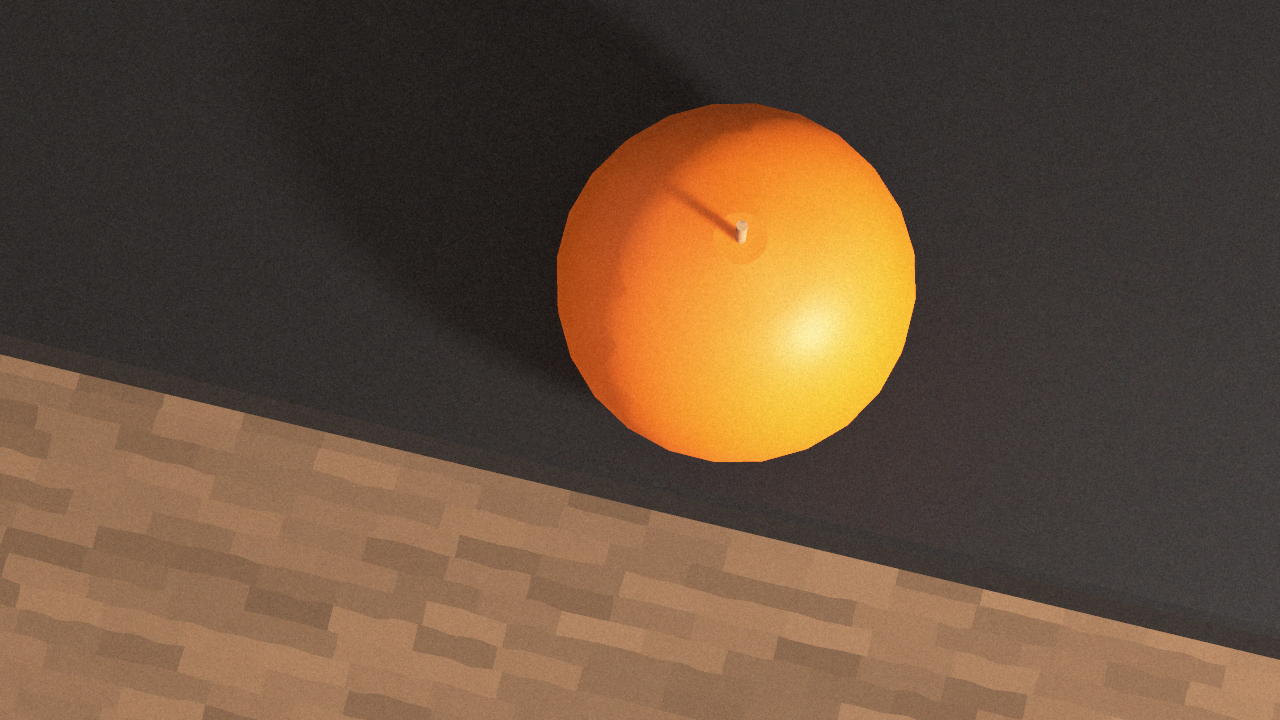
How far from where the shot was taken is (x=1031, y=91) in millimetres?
824

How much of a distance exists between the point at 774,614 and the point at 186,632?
31.2 cm

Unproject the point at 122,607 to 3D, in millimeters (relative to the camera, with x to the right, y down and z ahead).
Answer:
(-275, 132, 1751)

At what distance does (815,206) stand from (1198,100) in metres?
0.134

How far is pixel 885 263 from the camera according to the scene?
747 mm

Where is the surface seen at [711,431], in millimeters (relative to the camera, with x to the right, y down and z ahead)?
(16, 16, 748)

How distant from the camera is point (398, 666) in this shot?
174.4 centimetres

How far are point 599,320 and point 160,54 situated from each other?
0.153m

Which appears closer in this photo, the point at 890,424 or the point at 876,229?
the point at 876,229

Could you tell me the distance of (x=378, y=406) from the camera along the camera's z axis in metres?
0.805

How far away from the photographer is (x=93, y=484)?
1.767 metres

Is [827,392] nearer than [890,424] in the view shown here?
Yes

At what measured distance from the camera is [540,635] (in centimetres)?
174.8

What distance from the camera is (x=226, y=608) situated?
5.746 feet

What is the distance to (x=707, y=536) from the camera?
5.777ft

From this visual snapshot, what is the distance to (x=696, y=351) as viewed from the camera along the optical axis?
0.735 metres

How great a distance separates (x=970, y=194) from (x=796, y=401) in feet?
0.332

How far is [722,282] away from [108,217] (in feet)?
0.565

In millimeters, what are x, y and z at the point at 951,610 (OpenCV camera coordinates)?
(166, 133, 1752)

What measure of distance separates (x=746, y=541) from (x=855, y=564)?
59mm
